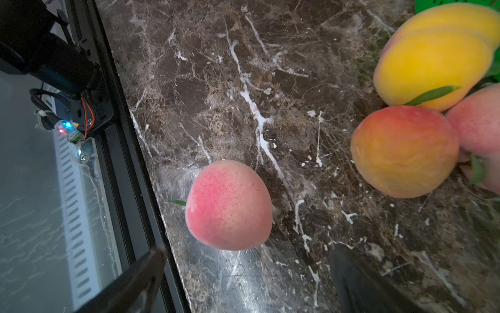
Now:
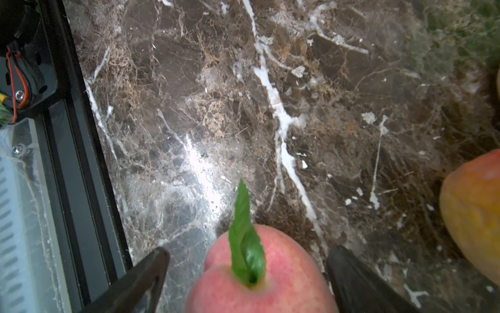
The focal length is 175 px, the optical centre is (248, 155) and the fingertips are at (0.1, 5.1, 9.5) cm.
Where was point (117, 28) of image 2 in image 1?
[151, 76]
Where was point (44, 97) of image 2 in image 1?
[104, 122]
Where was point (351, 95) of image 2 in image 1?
[300, 101]
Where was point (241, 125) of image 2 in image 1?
[234, 126]
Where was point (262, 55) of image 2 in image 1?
[245, 84]
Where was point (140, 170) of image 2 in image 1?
[168, 162]
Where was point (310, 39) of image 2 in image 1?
[273, 72]
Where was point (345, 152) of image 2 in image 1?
[299, 135]
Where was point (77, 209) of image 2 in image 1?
[125, 193]
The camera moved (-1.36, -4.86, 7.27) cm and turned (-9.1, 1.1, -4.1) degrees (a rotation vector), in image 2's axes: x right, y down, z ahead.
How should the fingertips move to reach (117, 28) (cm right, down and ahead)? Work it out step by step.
Match in image 1: (151, 76)
Lens distortion: small
Corrected for the turn = (151, 76) rotated by (9.1, -1.1, 4.1) degrees = (145, 31)
Shift in x = 145 − 117 = 28 px
Pixels from centre = 145 − 248 = -103 px
Depth = (focal length × move right − pixels from centre × move ahead) / shift = (175 × (-1.36) − (-103) × 7.27) / 28 = (-238 − (-748.81)) / 28 = 510.81 / 28 = 18.2 cm
Right of the camera ≈ -13.7 cm
Down from the camera ≈ -12.3 cm
From the fingertips = (right, down, depth) − fingertips = (-13.7, -12.3, 18.2) − (0.1, 5.1, 9.5) = (-13.8, -17.4, 8.7) cm
Between the fingers? no
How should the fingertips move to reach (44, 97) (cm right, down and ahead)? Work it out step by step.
Match in image 1: (104, 122)
Lens distortion: small
Corrected for the turn = (104, 122) rotated by (9.1, -1.1, 4.1) degrees = (95, 80)
Shift in x = 95 − 44 = 51 px
Pixels from centre = 95 − 248 = -153 px
Depth = (focal length × move right − pixels from centre × move ahead) / shift = (175 × (-1.36) − (-153) × 7.27) / 51 = (-238 − (-1112.31)) / 51 = 874.31 / 51 = 17.1 cm
Right of the camera ≈ -20.0 cm
Down from the camera ≈ -5.3 cm
From the fingertips = (right, down, depth) − fingertips = (-20.0, -5.3, 17.1) − (0.1, 5.1, 9.5) = (-20.1, -10.4, 7.6) cm
Between the fingers? no
